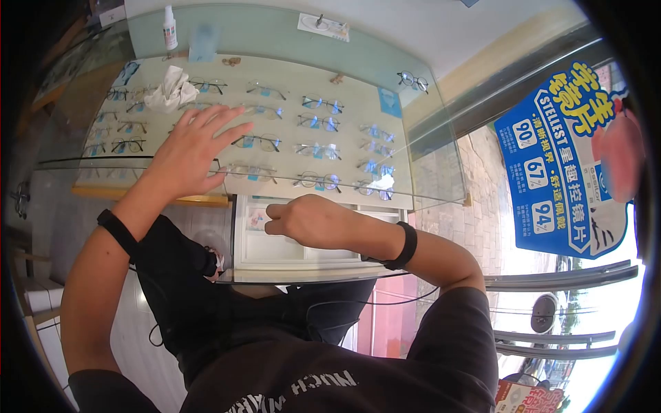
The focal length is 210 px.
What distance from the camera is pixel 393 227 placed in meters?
0.31

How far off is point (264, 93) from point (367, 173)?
40.1 cm

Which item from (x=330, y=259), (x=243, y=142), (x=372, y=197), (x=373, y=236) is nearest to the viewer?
(x=373, y=236)

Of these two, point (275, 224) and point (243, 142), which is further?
point (243, 142)

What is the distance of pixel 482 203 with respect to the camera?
2647mm

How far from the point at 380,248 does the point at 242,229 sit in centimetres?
34.3

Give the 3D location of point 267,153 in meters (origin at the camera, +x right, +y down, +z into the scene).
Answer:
(-0.160, -0.153, 0.522)

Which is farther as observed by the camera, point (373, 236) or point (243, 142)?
point (243, 142)

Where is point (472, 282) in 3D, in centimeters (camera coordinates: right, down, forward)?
(25.2, 12.3, 29.3)

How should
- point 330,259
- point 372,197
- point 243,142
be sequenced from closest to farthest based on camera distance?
1. point 243,142
2. point 330,259
3. point 372,197

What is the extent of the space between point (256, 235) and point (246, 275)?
0.10 meters

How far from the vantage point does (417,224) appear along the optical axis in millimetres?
2029

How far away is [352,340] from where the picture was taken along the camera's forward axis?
3.939 feet

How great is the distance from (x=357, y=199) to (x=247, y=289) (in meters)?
0.41

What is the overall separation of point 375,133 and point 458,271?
531 millimetres

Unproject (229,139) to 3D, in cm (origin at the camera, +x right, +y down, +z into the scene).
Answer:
(-14.3, -10.5, 26.6)

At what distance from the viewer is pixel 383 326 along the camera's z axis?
129.7cm

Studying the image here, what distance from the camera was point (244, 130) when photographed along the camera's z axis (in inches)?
11.30

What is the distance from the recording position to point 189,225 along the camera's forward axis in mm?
966

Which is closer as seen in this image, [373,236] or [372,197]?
[373,236]

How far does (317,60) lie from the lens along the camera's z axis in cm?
63.0

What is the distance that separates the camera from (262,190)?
0.52 metres

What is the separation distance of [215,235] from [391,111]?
40.87 inches
